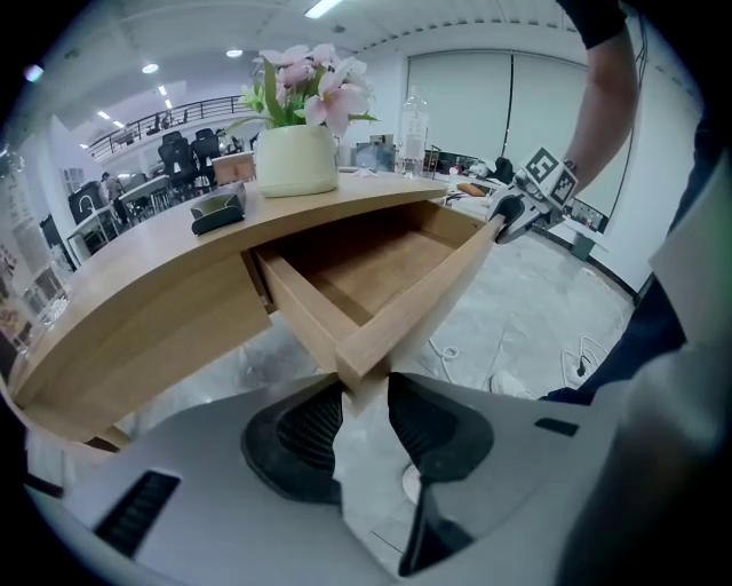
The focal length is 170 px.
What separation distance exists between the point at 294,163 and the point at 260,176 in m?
0.052

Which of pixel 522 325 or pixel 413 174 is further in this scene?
pixel 522 325

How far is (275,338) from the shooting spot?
577 mm

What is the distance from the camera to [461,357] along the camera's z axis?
0.519 m

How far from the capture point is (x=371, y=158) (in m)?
2.541

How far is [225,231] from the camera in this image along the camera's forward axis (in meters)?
0.105

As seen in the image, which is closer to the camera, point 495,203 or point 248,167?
point 495,203

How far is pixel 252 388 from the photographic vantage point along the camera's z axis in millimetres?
435

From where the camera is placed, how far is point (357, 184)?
0.819 feet

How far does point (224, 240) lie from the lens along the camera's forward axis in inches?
3.97

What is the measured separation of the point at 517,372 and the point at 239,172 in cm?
343.1

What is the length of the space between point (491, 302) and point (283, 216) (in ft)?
2.961

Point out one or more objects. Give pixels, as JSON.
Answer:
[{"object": "open drawer", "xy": [366, 270]}]

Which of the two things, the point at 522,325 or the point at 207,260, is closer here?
the point at 207,260

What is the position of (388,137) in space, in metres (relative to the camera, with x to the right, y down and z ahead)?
(0.456, -2.869, 2.599)

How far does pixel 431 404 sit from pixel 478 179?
2984 millimetres

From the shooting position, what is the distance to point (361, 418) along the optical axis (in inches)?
15.41

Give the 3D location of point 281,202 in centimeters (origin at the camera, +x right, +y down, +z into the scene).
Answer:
(-8.8, -9.6, 16.4)
